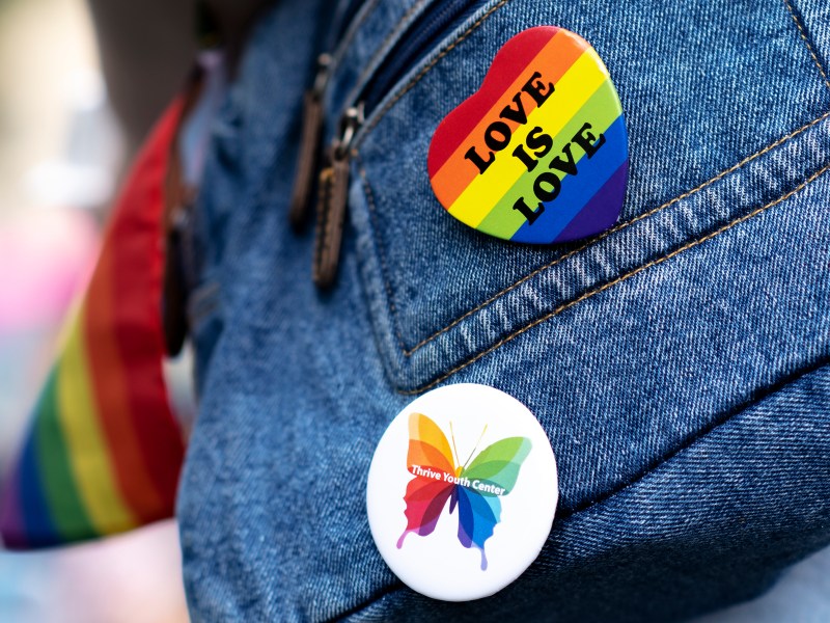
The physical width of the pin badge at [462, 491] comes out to 0.057 m.
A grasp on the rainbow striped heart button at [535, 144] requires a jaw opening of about 0.056 m.
